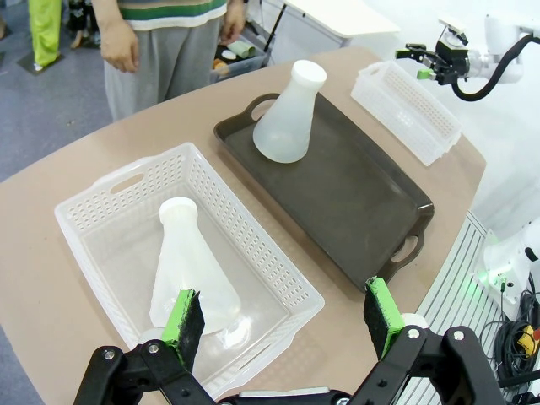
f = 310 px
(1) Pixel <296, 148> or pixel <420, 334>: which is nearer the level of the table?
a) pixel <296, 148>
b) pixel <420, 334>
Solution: a
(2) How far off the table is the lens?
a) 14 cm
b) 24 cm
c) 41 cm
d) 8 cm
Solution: c
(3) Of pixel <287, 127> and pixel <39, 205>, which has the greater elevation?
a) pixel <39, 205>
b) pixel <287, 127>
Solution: b
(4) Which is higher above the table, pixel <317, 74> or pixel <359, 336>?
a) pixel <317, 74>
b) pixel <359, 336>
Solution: a
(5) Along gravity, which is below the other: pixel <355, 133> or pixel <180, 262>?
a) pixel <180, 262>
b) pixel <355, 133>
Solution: b
